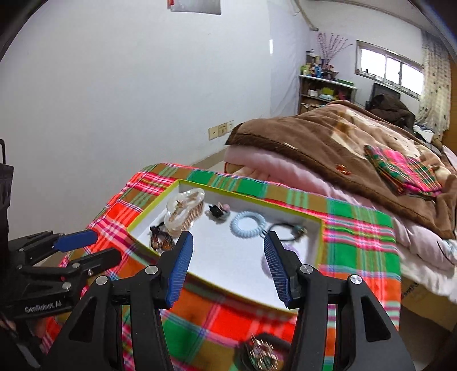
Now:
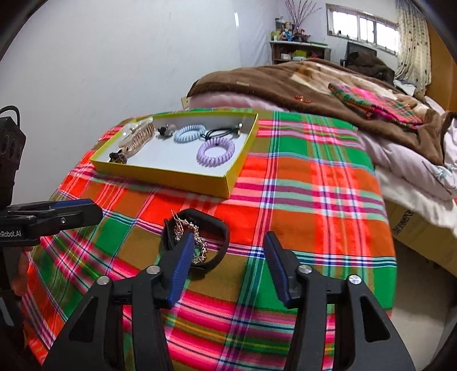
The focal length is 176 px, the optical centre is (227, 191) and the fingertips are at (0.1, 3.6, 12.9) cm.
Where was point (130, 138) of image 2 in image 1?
[181, 220]
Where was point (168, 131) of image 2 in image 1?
[223, 214]
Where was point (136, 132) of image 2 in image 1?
[186, 211]
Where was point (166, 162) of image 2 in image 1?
[227, 263]
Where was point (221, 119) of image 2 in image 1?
[282, 214]
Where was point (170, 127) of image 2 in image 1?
[224, 208]
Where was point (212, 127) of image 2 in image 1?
[272, 220]
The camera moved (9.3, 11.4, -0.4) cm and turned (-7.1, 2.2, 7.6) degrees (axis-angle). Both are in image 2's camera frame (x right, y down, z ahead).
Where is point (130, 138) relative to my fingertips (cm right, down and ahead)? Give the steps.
Match in image 1: (181, 220)
Lens distortion: too large to triangulate
Estimated depth: about 26.4 cm
Right of the camera: about -16.8 cm
Down from the camera: about -9.4 cm
From the fingertips = (right, down, depth) - fingertips = (-16.8, -9.4, 26.4) - (0.1, 3.6, 12.9) = (-16.9, -13.0, 13.5) cm
Between the fingers? no
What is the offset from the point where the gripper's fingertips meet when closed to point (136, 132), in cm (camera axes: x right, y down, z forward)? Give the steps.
Match in image 1: (186, 211)
Lens distortion: too large to triangulate
Estimated depth: about 27.3 cm
Right of the camera: about -16.3 cm
Down from the camera: about -10.6 cm
From the fingertips = (right, down, depth) - fingertips = (-16.3, -10.6, 27.3) - (0.1, 3.6, 12.9) = (-16.4, -14.2, 14.4) cm
Between the fingers? no
